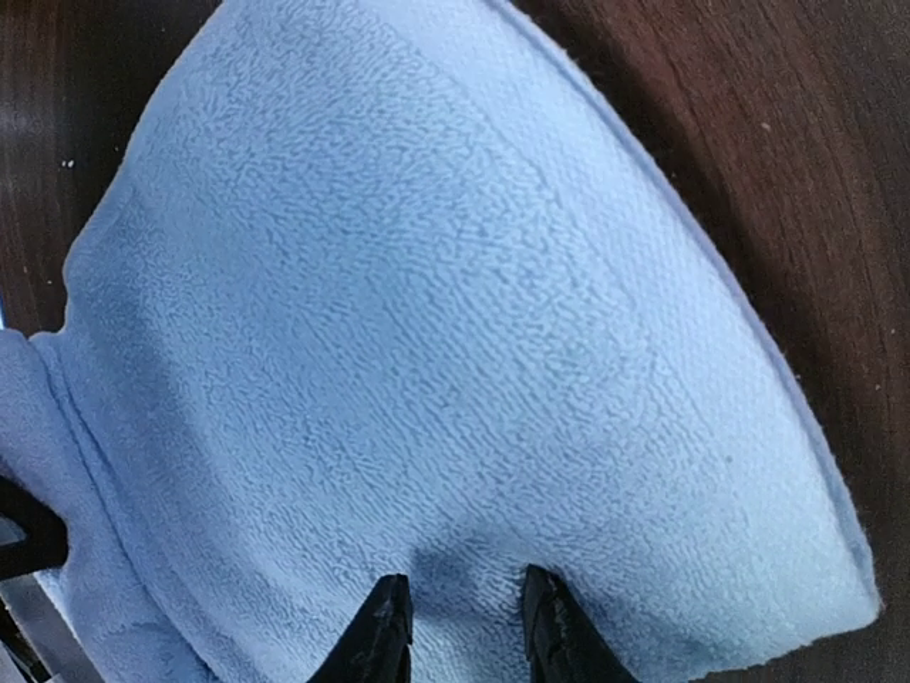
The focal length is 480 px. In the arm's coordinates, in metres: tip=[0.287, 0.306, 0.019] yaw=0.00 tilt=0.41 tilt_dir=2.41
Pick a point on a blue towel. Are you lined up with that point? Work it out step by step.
Blue towel: pixel (403, 319)
Where the gripper would land: (473, 590)
Gap right in the image ≈ -0.014 m
Gap up in the image ≈ 0.057 m
Image right, in the arm's axes = (cos(yaw), sin(yaw)) = (cos(0.00), sin(0.00)) = (1.000, 0.000)
Image up, in the arm's axes = (-sin(yaw), cos(yaw)) = (0.000, 1.000)
Move = gap right × image right + gap up × image up = -0.014 × (1.000, 0.000) + 0.057 × (0.000, 1.000) = (-0.014, 0.057) m
Goal = tip + move = (0.287, 0.306) + (-0.014, 0.057) = (0.273, 0.363) m
Length of the move = √((-0.014)² + 0.057²) = 0.059 m
Lined up (within 0.02 m)? 0.059 ≥ 0.02, so no
